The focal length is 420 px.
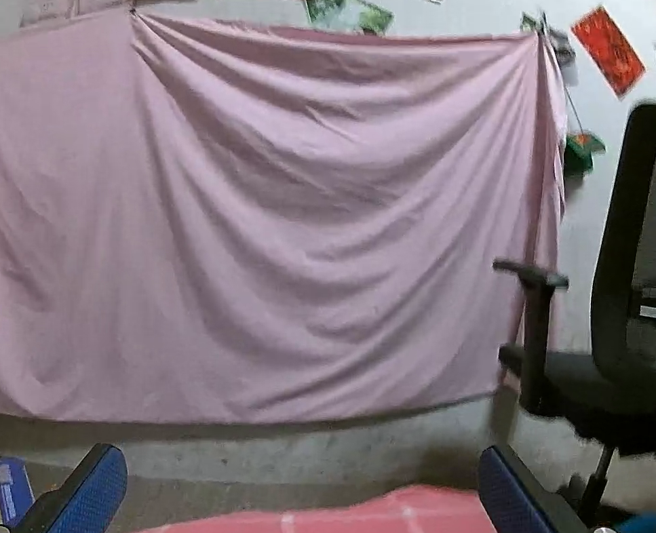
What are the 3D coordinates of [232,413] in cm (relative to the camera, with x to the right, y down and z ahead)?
(-24.5, 37.5, 100.3)

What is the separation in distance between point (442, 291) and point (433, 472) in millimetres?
556

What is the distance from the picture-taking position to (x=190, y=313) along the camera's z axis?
986 millimetres

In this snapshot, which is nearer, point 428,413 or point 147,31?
point 147,31

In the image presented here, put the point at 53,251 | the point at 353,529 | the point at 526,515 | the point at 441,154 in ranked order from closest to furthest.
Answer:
the point at 526,515
the point at 353,529
the point at 53,251
the point at 441,154

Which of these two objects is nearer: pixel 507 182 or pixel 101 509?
pixel 101 509

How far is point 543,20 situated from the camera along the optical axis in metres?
1.115

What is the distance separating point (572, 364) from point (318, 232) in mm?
657

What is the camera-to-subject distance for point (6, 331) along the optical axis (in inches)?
33.24

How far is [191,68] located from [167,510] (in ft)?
3.764

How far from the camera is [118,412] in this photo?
94.1 cm

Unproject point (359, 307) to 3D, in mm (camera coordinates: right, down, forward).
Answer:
(81, 103, 1049)

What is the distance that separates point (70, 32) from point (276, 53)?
1.973 feet

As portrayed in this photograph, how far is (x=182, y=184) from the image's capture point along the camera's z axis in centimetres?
96.4

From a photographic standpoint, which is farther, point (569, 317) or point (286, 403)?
point (569, 317)

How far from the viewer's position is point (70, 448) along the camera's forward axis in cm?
96.6

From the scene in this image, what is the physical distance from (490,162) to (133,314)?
1029 millimetres

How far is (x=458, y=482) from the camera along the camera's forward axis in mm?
1131

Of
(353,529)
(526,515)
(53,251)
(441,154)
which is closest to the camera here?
(526,515)

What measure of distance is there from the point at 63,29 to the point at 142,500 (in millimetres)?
1354

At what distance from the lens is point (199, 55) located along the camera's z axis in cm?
95.4

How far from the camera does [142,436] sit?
3.294 feet

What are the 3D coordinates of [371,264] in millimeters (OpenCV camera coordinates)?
(110, -7, 1052)
